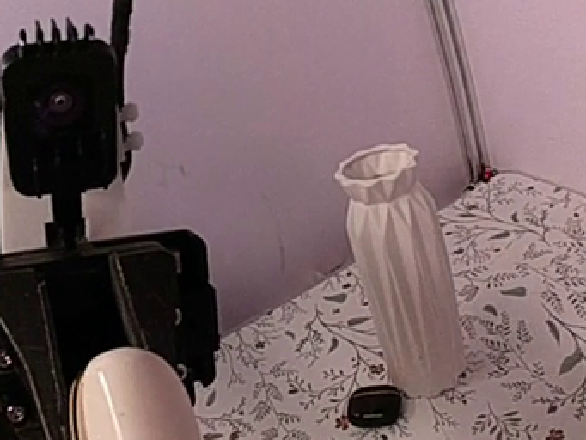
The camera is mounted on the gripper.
After turning this image 90 degrees to the left, is the white ribbed vase in the top or bottom half?
=> top
If this photo were flipped top-to-bottom, on which side of centre would the white ribbed vase be: right or left?
=> right
